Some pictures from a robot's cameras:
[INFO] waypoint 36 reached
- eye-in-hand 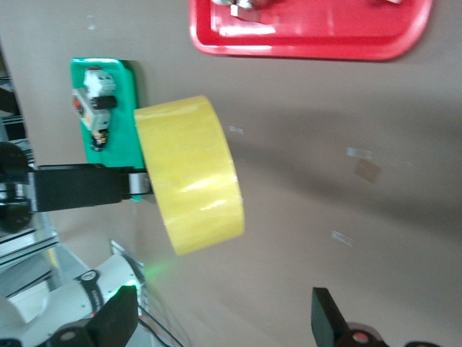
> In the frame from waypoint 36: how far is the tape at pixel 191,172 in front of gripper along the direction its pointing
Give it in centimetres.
5.9
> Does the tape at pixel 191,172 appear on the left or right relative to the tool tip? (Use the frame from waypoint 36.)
left
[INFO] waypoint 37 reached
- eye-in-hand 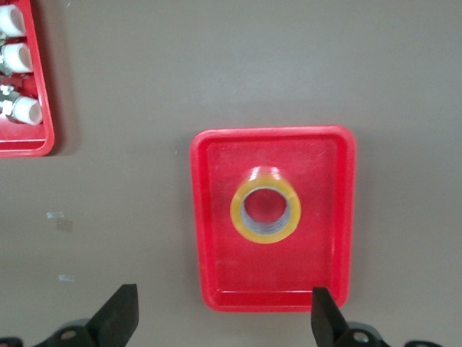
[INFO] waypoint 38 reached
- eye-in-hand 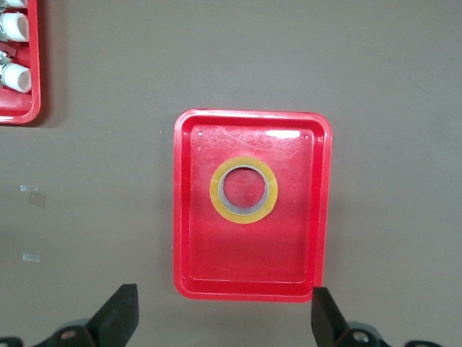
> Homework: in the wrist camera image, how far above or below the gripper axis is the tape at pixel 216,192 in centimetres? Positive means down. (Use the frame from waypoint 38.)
-1.0
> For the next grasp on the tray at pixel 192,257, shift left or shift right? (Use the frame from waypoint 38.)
left
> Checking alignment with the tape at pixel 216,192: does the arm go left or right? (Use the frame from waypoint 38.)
left
